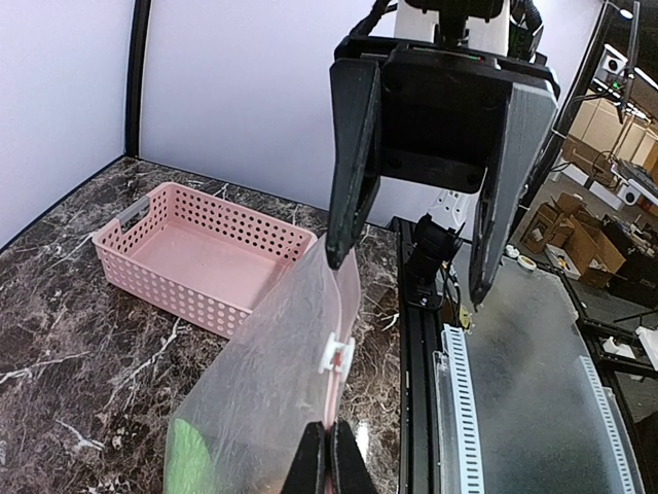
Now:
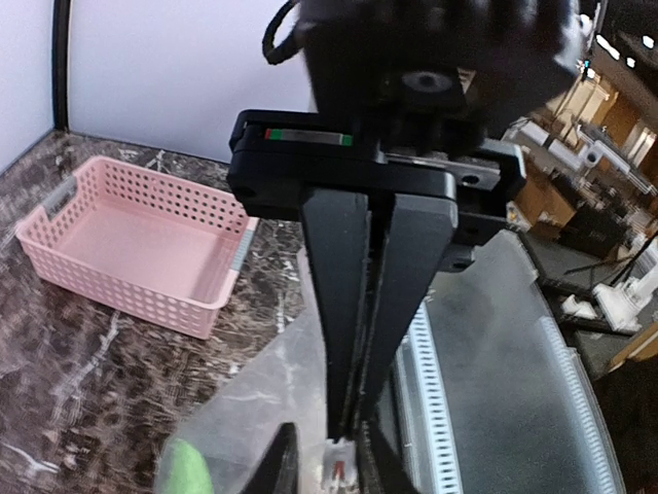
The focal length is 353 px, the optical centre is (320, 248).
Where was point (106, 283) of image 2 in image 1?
[172, 290]
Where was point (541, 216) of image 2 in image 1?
[591, 264]
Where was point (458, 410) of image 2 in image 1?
[489, 436]
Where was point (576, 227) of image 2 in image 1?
[626, 276]
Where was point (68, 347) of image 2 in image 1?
[129, 344]
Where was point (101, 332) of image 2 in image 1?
[162, 335]
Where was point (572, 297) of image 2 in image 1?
[611, 339]
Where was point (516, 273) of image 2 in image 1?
[558, 313]
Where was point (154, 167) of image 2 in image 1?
[220, 196]
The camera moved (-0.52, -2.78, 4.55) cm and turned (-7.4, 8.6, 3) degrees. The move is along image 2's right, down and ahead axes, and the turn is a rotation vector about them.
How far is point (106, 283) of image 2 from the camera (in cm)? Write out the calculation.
In image 1: (172, 290)
Lens distortion: too large to triangulate
Depth by eye ≈ 36.0 cm
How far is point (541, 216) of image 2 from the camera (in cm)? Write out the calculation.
In image 1: (591, 264)
Lens distortion: too large to triangulate
Depth by eye ≈ 280.9 cm
